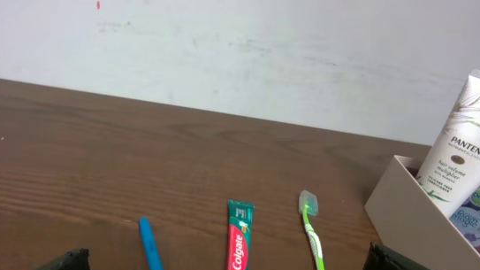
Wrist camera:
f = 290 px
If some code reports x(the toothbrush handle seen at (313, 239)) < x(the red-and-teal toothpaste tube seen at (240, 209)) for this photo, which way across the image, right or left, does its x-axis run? left
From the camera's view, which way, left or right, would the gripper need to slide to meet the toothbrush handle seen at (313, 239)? right
